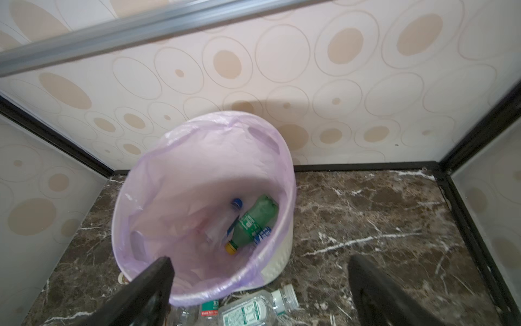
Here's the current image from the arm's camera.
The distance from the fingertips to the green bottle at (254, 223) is 37.3 cm.
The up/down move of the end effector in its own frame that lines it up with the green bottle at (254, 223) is 24.7 cm down.
